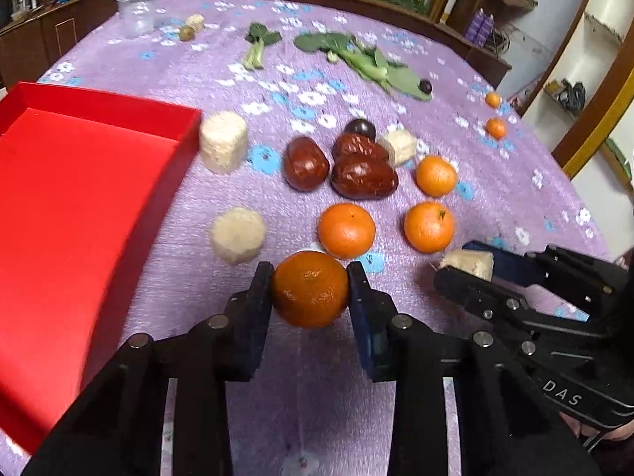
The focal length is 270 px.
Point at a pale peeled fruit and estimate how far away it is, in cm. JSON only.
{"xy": [238, 232], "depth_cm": 14.1}
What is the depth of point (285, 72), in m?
0.294
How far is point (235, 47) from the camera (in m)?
0.315
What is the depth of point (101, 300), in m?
0.084
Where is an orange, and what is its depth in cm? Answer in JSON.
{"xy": [310, 283], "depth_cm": 10.3}
